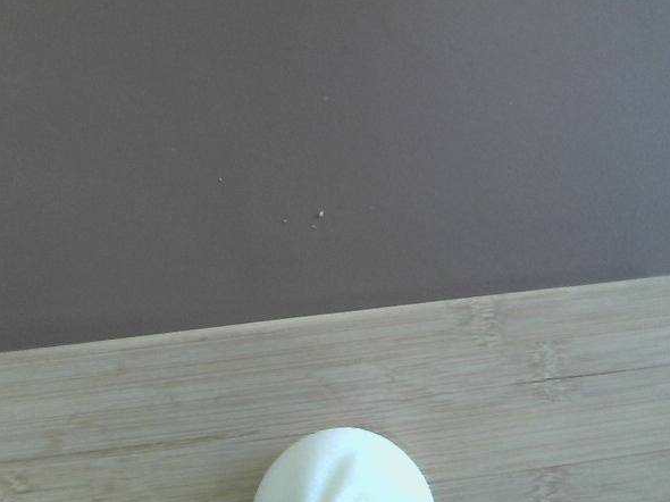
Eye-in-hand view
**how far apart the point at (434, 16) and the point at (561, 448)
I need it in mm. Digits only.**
190

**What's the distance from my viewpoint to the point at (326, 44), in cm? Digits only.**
23.6

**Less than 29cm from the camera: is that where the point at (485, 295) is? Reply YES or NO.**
YES

